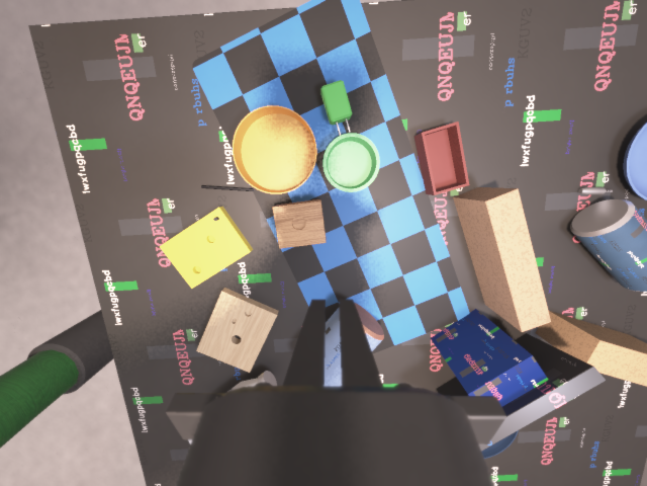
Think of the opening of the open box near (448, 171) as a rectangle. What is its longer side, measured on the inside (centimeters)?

7.4 cm

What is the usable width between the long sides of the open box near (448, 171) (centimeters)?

4.0 cm

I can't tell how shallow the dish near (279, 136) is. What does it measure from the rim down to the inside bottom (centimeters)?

2.8 cm

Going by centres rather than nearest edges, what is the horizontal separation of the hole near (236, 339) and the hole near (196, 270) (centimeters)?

12.3 cm

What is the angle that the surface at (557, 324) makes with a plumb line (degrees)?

0°

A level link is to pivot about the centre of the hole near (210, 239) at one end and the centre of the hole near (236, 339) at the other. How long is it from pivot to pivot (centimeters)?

16.0 cm

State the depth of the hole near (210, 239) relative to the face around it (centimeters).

0.7 cm

